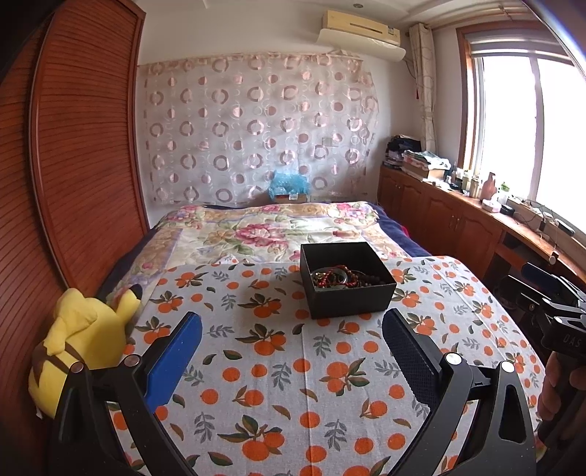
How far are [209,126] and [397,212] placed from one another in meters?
1.920

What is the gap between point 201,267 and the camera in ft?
1.383

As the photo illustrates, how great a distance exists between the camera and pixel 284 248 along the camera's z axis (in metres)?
1.057

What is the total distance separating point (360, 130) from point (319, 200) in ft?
2.719

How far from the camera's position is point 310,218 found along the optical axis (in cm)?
138.0

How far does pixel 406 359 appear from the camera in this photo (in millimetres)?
79

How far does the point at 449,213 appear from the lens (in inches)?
52.06

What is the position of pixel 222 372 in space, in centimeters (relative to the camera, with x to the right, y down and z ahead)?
(-8.6, 15.1, 23.7)

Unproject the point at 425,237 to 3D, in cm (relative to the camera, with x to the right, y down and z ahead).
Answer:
(108.0, -9.5, 160.5)

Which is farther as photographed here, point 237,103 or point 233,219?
point 237,103

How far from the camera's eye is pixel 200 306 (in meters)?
0.331

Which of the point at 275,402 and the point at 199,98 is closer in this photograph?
the point at 275,402

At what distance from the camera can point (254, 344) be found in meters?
0.277

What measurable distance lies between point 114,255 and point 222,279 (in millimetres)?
808

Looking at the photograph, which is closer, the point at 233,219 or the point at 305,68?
the point at 233,219

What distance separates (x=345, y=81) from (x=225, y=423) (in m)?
2.382

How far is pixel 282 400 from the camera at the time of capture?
8.30 inches

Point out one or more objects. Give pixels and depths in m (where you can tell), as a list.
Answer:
- orange-print cloth (278,370): 0.246 m
- wooden wardrobe (73,165)
- open black box (350,298): 0.304 m
- floral quilt (278,227): 1.259 m
- yellow plush toy (82,342)
